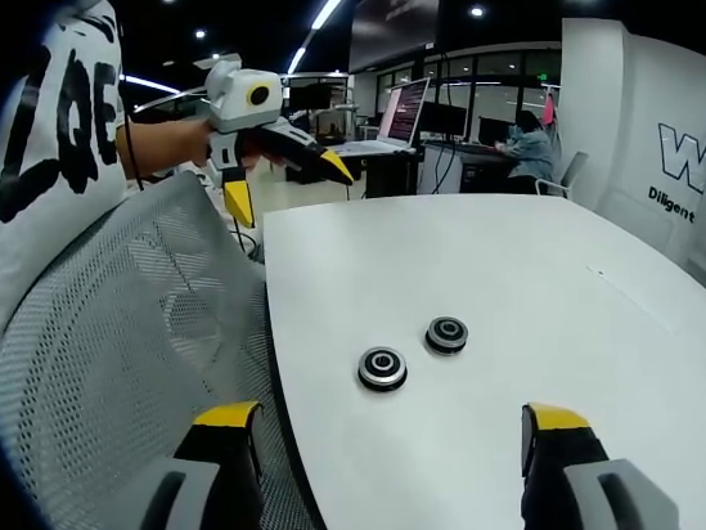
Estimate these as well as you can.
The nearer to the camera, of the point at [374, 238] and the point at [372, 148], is the point at [374, 238].
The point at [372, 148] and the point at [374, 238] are 45 cm apart.
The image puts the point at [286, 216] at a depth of 58 cm.
